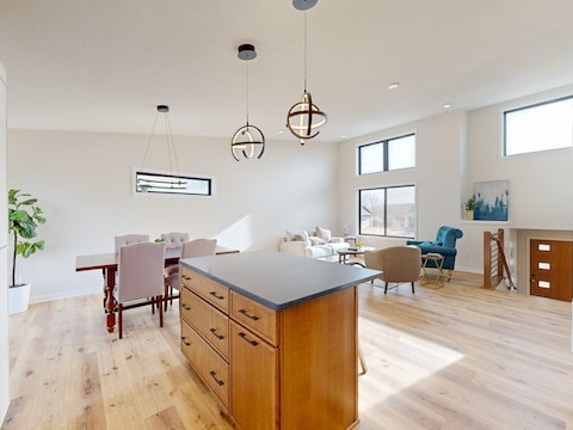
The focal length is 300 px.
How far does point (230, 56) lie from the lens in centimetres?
310

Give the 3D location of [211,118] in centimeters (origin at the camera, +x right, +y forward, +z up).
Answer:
(-126, 504, 163)

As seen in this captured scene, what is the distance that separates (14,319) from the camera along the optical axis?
3773mm

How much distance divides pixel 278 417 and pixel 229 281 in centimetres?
73

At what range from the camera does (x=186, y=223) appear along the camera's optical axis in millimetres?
6071

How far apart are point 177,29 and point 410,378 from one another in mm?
3484

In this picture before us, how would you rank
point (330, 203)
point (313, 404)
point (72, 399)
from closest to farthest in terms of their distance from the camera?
point (313, 404), point (72, 399), point (330, 203)

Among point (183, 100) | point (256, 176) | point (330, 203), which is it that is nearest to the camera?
point (183, 100)

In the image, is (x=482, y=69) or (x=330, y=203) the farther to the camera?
(x=330, y=203)

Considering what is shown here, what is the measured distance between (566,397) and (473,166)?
527 cm

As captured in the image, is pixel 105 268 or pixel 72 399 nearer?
pixel 72 399

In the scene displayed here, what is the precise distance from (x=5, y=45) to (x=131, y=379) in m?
3.02

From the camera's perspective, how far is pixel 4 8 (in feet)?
7.06

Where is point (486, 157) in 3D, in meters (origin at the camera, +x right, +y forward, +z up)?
(4.14, 6.17, 1.20)

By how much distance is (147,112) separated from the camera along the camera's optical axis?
4438 millimetres

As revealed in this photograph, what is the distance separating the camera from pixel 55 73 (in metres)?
3.09

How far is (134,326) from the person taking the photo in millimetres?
3531

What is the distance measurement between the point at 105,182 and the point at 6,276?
3675mm

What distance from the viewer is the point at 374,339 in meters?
3.08

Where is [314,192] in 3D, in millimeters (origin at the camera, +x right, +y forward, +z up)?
(791, 8362, 619)

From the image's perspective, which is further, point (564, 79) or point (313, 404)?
point (564, 79)

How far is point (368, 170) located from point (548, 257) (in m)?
4.28

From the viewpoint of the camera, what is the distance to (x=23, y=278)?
4.56 metres
